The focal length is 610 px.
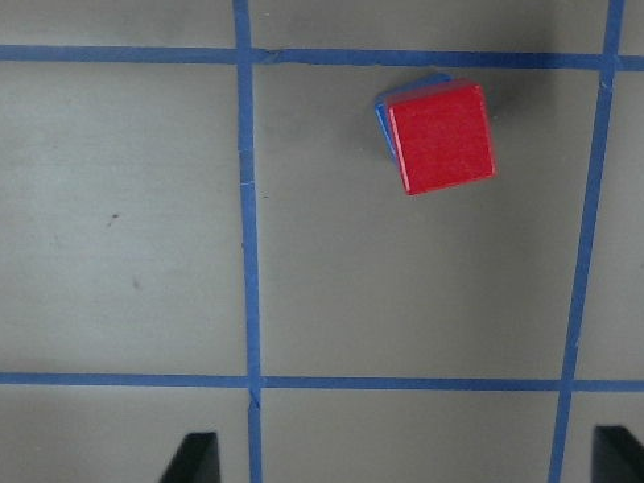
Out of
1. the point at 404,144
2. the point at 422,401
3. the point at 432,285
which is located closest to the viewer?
the point at 404,144

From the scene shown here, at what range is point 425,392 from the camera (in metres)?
0.470

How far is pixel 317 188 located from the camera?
0.422 metres

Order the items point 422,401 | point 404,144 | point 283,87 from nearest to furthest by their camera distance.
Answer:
point 404,144 → point 283,87 → point 422,401

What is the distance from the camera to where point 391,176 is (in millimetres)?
417

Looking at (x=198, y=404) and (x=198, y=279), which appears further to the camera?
(x=198, y=404)

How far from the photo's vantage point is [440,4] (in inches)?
14.93

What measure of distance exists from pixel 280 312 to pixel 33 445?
23.0 centimetres

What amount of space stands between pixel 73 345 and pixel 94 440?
0.084 metres

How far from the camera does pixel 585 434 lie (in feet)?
1.561

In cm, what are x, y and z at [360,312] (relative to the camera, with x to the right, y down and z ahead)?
(2.9, 5.2, 45.1)

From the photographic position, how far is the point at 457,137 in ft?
1.035

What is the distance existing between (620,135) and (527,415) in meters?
0.222

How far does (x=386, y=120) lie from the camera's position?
343 mm

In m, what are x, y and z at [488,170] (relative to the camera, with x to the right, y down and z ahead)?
(0.088, -0.037, 0.320)

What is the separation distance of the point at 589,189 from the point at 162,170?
292 millimetres

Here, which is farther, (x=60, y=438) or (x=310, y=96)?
(x=60, y=438)

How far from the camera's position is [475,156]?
0.318 m

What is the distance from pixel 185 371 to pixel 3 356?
0.447 feet

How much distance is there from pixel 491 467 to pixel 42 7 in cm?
46.3

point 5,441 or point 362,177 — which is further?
point 5,441

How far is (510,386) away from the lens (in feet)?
1.524

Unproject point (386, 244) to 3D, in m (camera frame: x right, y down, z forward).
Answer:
(0.045, 0.002, 0.433)
